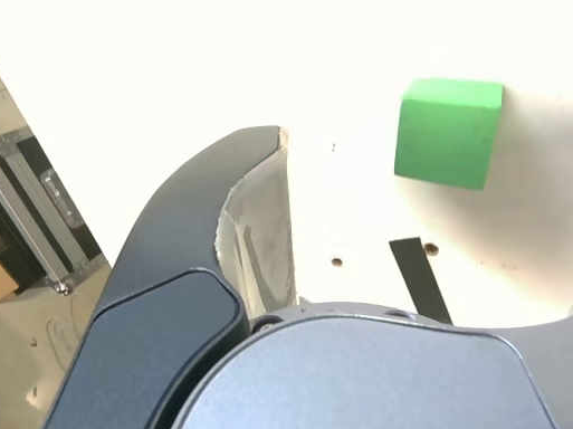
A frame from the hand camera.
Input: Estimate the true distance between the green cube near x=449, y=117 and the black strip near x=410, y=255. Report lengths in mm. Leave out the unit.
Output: 112
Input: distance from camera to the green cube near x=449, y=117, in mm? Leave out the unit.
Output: 183
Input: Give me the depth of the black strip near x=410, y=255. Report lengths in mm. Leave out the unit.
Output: 268
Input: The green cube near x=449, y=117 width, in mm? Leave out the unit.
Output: 39
